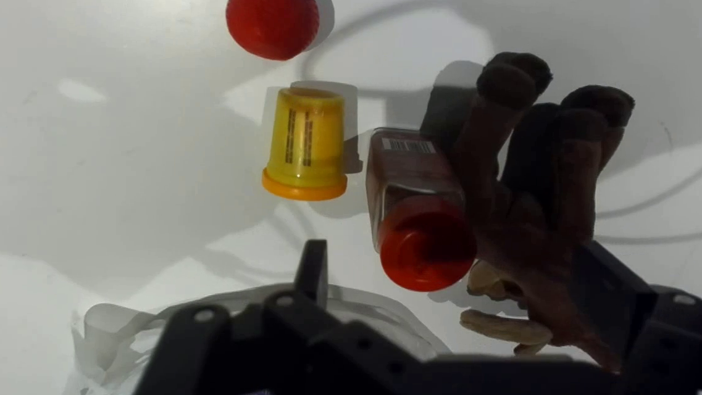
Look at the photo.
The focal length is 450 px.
Input: Depth estimate for the point at [257, 165], please.
Output: 296 mm
Input: Identify whichever of the point at [11, 156] and the red-capped jar @ [428, 246] lies farther from the camera.
Output: the point at [11, 156]
Input: What distance separates the point at [99, 106] from the camera?
Output: 275 mm
Input: How far is it from the point at [99, 106] over to the red-capped jar @ [428, 246]?
Output: 212 mm
Input: Compute the depth of the point at [6, 150] in camera coordinates.
Output: 287 mm
Input: Any idea how far the point at [11, 156] is from the point at [257, 165]?
Output: 150 mm
